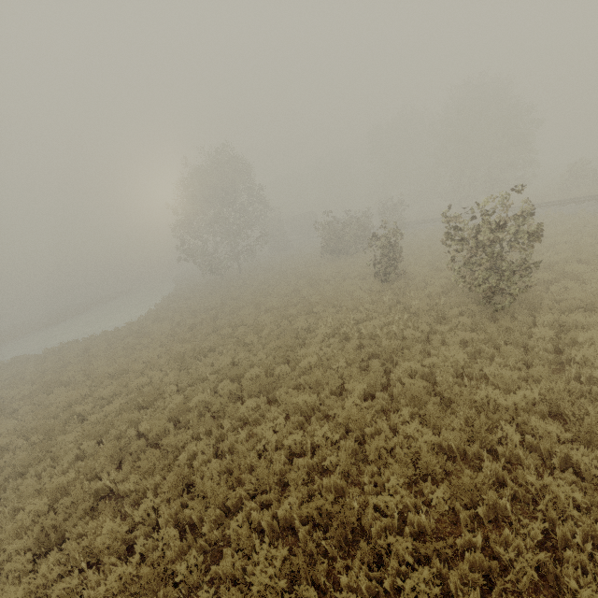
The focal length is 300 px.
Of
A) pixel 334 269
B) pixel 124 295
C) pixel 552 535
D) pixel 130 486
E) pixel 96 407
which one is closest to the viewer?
pixel 552 535

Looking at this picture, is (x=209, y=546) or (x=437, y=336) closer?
(x=209, y=546)

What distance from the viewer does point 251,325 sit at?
1666 cm

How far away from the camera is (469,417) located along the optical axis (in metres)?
5.99

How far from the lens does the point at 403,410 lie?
6.89 m

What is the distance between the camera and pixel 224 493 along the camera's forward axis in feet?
19.4

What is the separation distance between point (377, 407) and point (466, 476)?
256 cm

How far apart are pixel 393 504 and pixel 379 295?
10.1 meters

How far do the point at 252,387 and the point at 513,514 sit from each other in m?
6.94

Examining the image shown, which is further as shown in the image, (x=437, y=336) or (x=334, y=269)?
(x=334, y=269)

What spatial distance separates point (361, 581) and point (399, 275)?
14.8 m

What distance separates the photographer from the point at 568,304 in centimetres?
898

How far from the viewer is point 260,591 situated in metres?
4.50

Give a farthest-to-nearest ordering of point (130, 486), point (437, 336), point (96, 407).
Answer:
1. point (96, 407)
2. point (437, 336)
3. point (130, 486)

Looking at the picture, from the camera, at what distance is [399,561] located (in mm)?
4262

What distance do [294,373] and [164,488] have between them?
481 cm

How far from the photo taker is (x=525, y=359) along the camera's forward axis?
770cm

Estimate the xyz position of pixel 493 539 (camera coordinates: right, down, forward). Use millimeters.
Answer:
(2802, 3461, 4301)

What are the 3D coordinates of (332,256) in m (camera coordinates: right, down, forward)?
(3.57, -4.57, 32.16)

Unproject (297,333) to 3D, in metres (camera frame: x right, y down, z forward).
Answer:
(-0.06, 1.52, 13.30)

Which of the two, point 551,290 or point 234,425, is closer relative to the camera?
point 234,425
